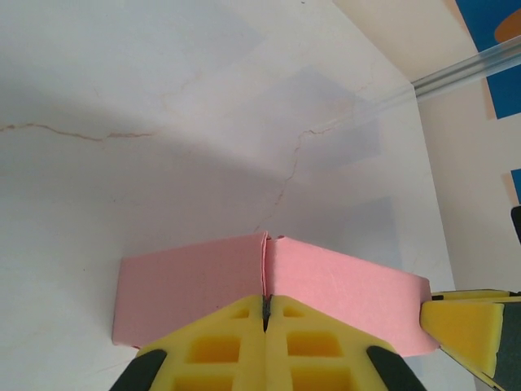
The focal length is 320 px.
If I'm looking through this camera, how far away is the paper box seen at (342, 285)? From the lens, the paper box seen at (342, 285) is about 13 centimeters away.
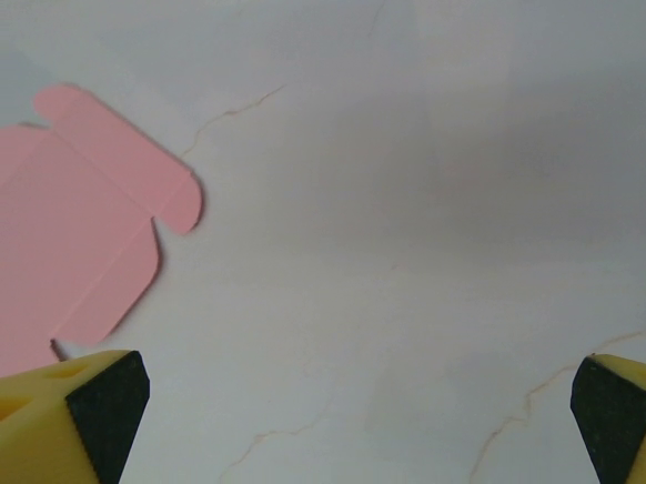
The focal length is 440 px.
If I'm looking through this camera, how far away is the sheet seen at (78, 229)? From the lens, the sheet seen at (78, 229) is about 31 centimeters away.
